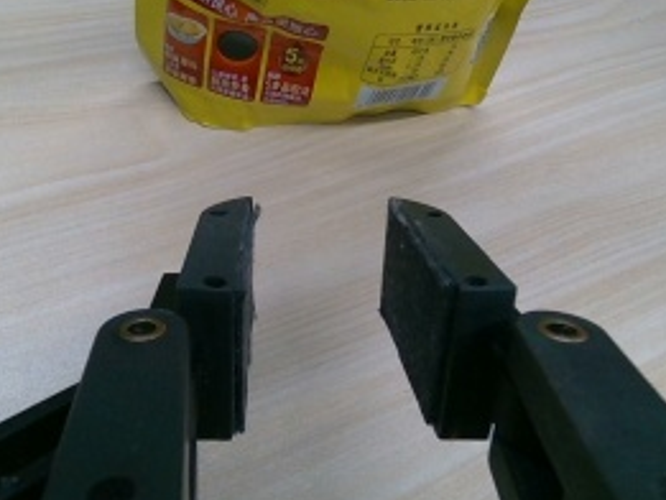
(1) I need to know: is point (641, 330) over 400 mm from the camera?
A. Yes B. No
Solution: B
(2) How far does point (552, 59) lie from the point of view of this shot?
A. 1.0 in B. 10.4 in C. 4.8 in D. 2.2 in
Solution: B
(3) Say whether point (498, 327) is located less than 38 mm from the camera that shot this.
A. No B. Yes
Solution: A
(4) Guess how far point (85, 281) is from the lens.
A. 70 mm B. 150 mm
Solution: B
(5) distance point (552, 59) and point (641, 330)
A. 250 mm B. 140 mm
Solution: B
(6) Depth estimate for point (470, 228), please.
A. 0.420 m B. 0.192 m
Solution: B
